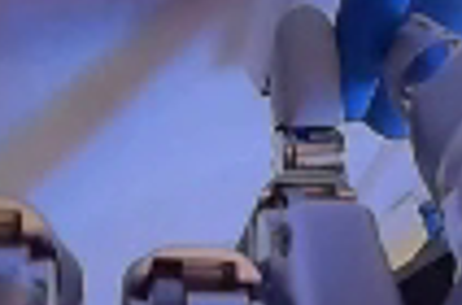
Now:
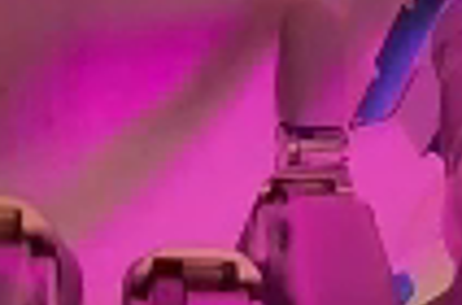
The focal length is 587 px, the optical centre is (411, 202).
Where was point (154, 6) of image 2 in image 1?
out of view
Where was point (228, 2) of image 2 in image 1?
out of view
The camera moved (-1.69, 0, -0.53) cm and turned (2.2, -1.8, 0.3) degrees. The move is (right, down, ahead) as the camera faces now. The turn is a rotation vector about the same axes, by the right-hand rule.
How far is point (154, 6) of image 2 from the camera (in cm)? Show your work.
Match in image 1: out of view, so can't triangulate
Estimated depth ≈ 10.3 cm
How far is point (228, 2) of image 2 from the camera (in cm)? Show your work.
Match in image 1: out of view, so can't triangulate
Estimated depth ≈ 11.6 cm
